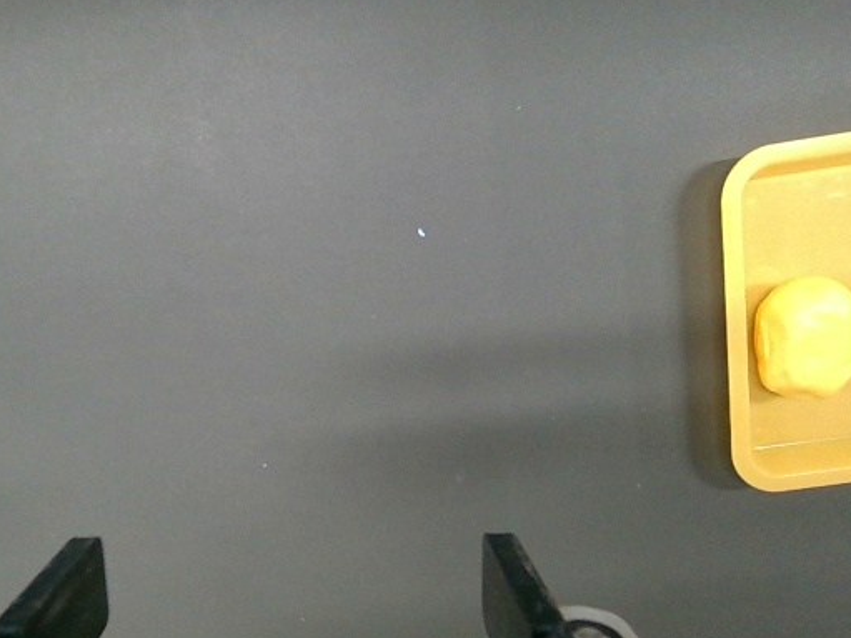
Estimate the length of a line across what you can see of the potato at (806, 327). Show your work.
Actual span ≈ 8.5 cm
Edges: (806, 277), (806, 395)
Span in pixels = 395 - 277 = 118 px
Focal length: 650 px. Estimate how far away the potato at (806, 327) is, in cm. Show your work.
Depth = focal length * actual span / span in pixels = 650 * 8.5 / 118 = 46.8 cm
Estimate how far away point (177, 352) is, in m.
0.515
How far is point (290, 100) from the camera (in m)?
0.477
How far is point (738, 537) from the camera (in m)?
0.533
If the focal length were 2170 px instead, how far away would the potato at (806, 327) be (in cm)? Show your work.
Depth = focal length * actual span / span in pixels = 2170 * 8.5 / 118 = 156.3 cm
